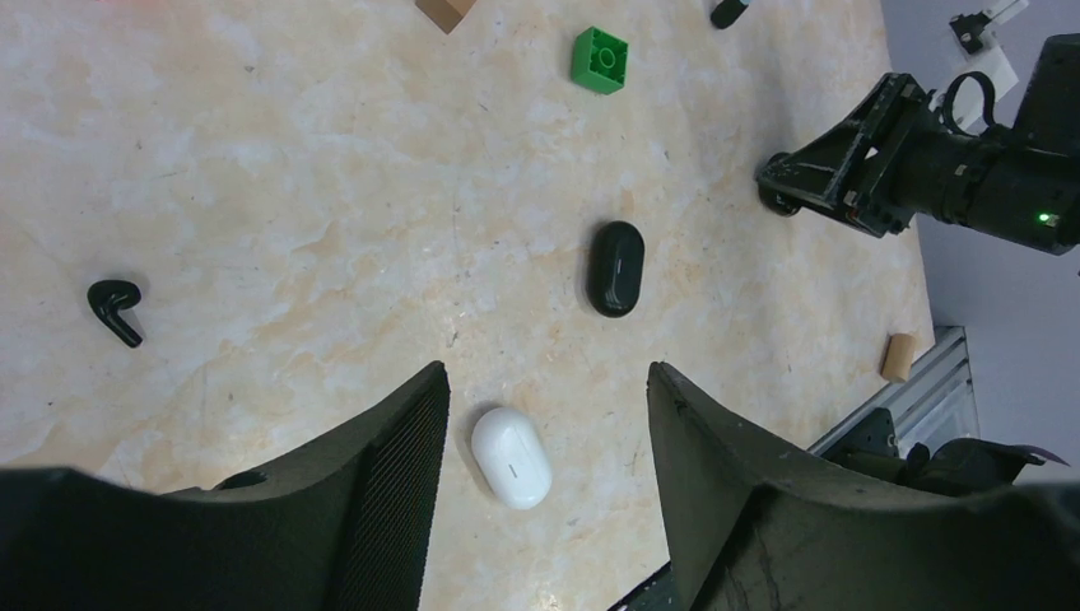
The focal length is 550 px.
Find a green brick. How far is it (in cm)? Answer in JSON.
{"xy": [601, 51], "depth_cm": 36.7}
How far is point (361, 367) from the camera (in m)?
0.304
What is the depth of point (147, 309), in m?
0.252
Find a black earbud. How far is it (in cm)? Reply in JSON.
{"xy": [113, 295], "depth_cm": 23.6}
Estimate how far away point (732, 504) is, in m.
0.083
